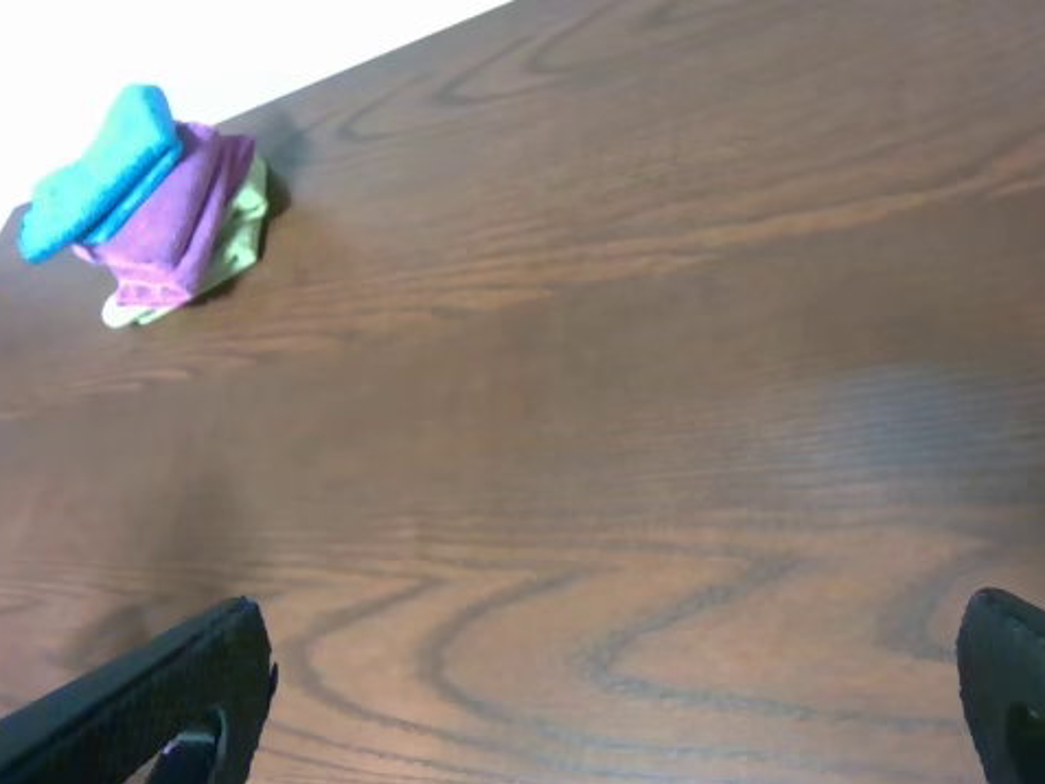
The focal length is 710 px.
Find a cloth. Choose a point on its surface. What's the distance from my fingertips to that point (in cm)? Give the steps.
Where the fingertips would meet: pixel (599, 652), depth: about 9.5 cm
Cloth: pixel (110, 171), depth: about 55.7 cm
Forward = object depth - fingertip depth = 55.7 - 9.5 = 46.2 cm
Right of the fingertips: about -38.8 cm
Down from the fingertips: about -20.9 cm
Total distance = sqrt(forward^2 + right^2 + down^2) = sqrt(46.2^2 + (-38.8)^2 + (-20.9)^2) = 63.8 cm
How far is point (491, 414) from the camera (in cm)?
43.0
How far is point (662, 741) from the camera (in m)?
0.307
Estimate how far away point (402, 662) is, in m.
0.378
